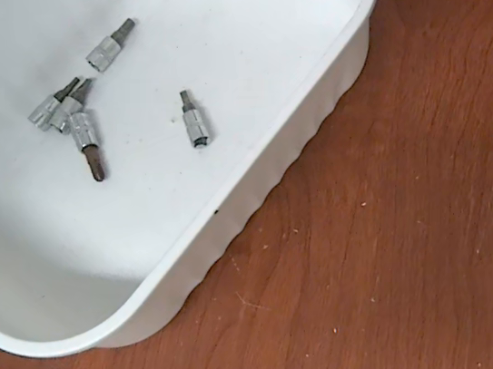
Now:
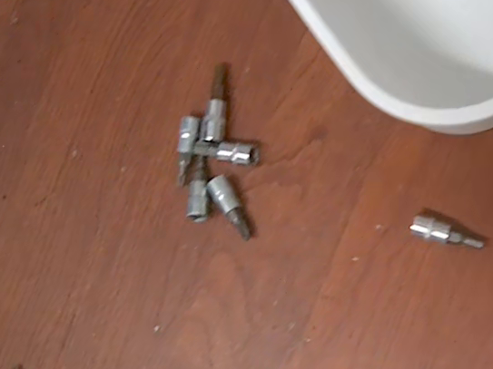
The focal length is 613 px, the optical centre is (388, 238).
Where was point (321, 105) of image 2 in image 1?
hidden
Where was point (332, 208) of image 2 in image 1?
out of view
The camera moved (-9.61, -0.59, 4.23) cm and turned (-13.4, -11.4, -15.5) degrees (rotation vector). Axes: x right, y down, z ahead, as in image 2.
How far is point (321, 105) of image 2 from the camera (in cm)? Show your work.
Match in image 1: hidden, so can't triangulate
Depth by eye ≈ 30.3 cm
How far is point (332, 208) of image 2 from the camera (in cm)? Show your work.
Match in image 1: out of view, so can't triangulate
Depth by eye ≈ 29.7 cm
